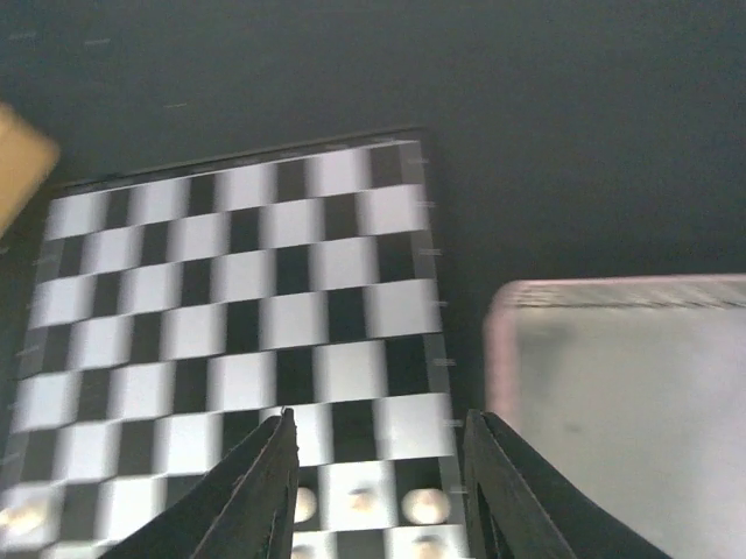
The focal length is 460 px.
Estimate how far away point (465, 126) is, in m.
0.309
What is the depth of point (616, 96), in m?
0.299
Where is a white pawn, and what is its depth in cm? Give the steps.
Pixel: (307, 500)
Edges: (304, 520), (308, 489)
Size in the image = √((308 - 304)² + (520 - 489)²) = 31 px
True size ≈ 1.5 cm
Depth = focal length × true size / size in the image = 460 × 1.5 / 31 = 22.3 cm
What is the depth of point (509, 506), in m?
0.068
